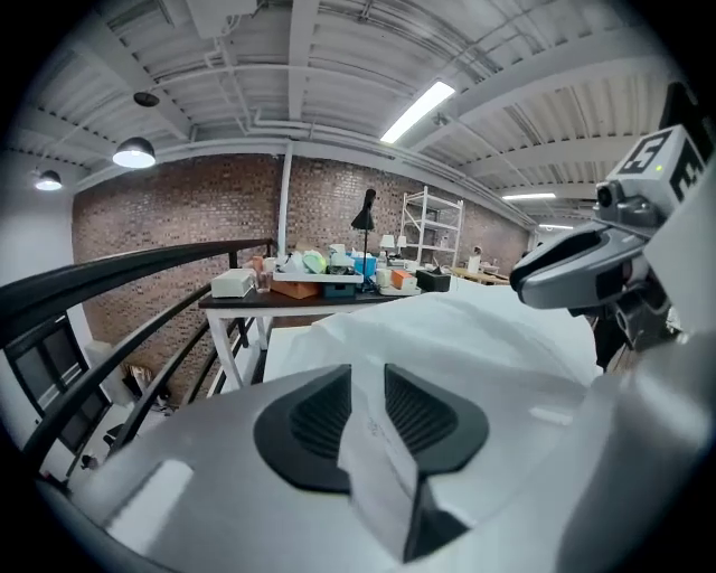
Operator: For this image, is the camera closer to the spot at pixel (407, 139) or not, when compared with the spot at pixel (516, 233)?
(a) Yes
(b) No
Robot: (a)
Operator: Which is nearer in depth, the spot at pixel (369, 166) or the spot at pixel (474, 271)?
(a) the spot at pixel (369, 166)
(b) the spot at pixel (474, 271)
Robot: (b)
Operator: How far does the spot at pixel (337, 124) lie from the point of view of this shot?
(a) 3.61 meters
(b) 2.16 meters
Robot: (b)
Operator: Estimate how far from the lens the spot at pixel (427, 223) is.
(a) 0.55 meters
(b) 1.21 meters
(c) 2.65 meters
(d) 5.81 meters
Robot: (c)
Operator: How far off is the spot at pixel (310, 151) from whoever took this picture?
(a) 2.28 meters
(b) 1.05 meters
Robot: (a)
Operator: What's the 3D distance the spot at pixel (407, 139) to the spot at pixel (369, 166)?
(a) 1.22 meters
(b) 0.81 meters
Robot: (b)
Operator: How far are the spot at pixel (516, 233) and the spot at pixel (427, 223) from each other?
(a) 1.28 meters
(b) 4.84 meters
(c) 2.49 meters
Robot: (b)
